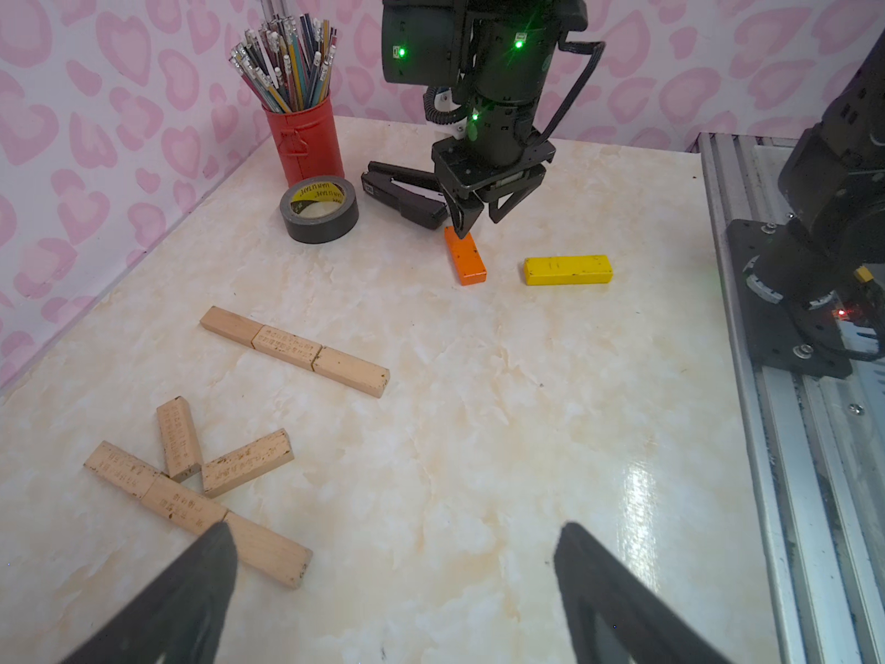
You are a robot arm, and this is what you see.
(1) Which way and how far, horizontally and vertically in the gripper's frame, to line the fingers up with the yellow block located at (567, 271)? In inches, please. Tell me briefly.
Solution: It's 7.5 in right and 1.7 in down.
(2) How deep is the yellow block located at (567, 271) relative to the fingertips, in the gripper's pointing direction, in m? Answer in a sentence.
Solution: The remaining forward travel before the fingers are even with the yellow block located at (567, 271) is 0.332 m.
